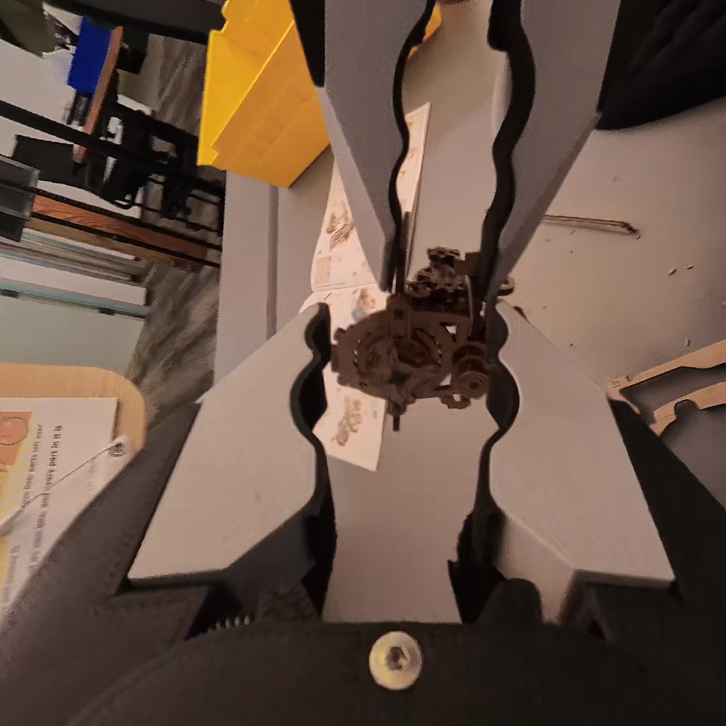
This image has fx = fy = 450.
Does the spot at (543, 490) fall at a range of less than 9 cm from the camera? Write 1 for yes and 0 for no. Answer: 1
